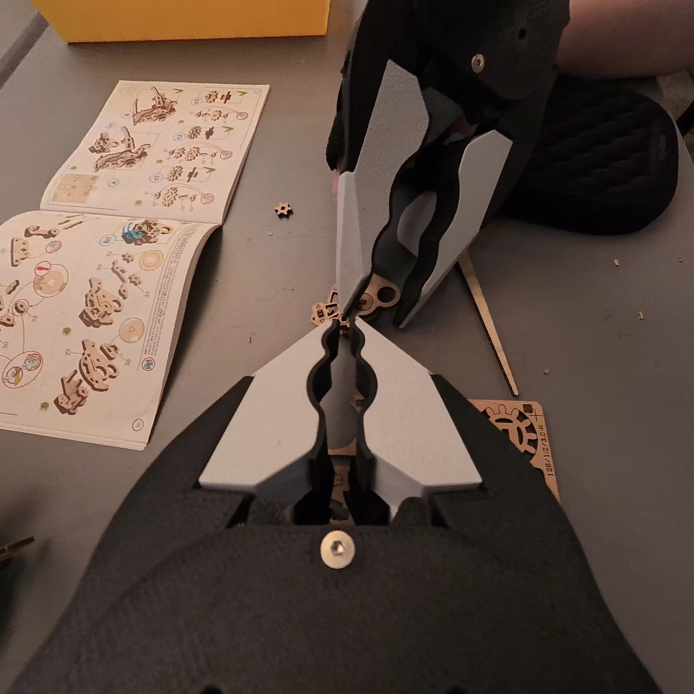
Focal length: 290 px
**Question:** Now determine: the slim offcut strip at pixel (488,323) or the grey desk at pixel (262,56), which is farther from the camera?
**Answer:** The grey desk

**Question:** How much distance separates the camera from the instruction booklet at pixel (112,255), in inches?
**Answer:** 7.1 in

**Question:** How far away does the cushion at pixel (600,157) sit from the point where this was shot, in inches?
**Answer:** 7.3 in

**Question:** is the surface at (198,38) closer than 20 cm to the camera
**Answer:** No

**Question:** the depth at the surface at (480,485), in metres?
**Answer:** 0.064 m

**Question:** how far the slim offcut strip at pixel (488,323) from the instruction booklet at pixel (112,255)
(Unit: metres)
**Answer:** 0.232 m

